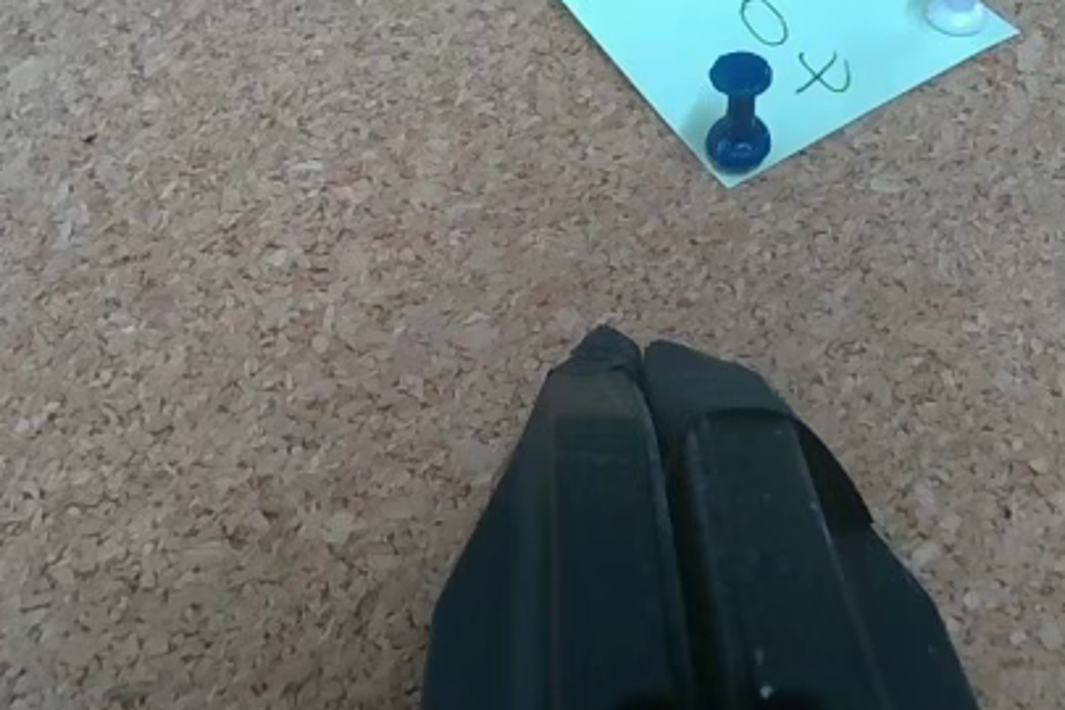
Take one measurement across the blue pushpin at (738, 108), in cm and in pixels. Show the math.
Actual size ≈ 1.4 cm
Opposite edges: (736, 172), (740, 51)
Size in the image = √((740 − 736)² + (172 − 51)²) = 121 px
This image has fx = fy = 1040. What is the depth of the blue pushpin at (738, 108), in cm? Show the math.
Distance from the camera = focal length × actual size ÷ size in the image = 1040 × 1.4 ÷ 121 = 12.0 cm
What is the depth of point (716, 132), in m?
0.125
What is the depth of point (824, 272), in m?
0.117
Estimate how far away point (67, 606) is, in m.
0.095
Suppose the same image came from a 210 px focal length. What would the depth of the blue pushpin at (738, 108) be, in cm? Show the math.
Distance from the camera = focal length × actual size ÷ size in the image = 210 × 1.4 ÷ 121 = 2.4 cm
